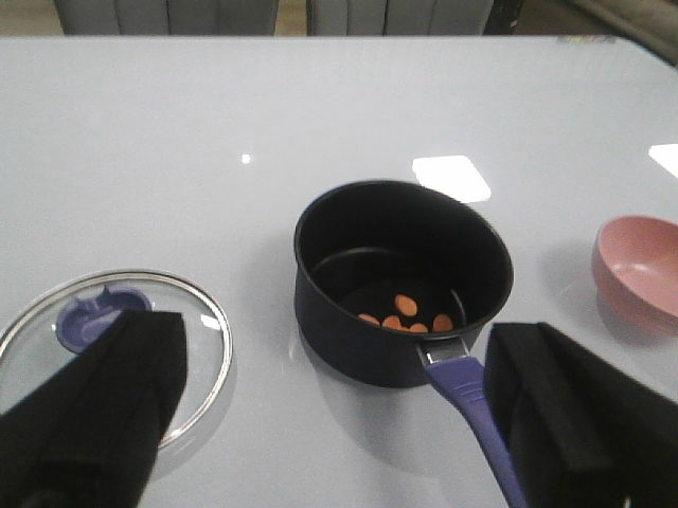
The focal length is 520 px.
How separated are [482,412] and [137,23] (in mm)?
1203

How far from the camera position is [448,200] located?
0.452 meters

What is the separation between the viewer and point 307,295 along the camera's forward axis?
15.22 inches

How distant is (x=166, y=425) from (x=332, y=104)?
0.657 m

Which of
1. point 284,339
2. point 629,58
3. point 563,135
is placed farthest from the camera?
point 629,58

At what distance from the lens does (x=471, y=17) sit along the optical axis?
50.79 inches

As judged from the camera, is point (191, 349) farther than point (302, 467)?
Yes

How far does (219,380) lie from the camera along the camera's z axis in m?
0.395

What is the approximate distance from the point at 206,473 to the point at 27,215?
0.311m

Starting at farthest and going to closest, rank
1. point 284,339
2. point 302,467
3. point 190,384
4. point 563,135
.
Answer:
point 563,135 → point 284,339 → point 190,384 → point 302,467

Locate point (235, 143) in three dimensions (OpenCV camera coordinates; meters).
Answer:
(-0.125, -0.105, 0.623)

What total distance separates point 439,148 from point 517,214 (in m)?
0.138

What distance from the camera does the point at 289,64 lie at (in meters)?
0.792

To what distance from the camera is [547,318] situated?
1.584 ft

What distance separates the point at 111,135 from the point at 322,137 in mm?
247

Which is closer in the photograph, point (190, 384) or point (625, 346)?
point (190, 384)

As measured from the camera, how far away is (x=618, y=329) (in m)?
0.484

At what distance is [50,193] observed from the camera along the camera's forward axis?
52.5 cm

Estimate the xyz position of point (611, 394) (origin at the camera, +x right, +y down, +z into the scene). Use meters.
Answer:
(0.041, 0.024, 0.078)

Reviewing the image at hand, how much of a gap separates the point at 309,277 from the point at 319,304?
2.0 centimetres

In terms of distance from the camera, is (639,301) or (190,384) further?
(639,301)

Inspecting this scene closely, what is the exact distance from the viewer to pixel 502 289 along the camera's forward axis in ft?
1.282

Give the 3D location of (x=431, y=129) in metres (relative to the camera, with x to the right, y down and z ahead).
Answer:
(0.123, -0.135, 0.697)
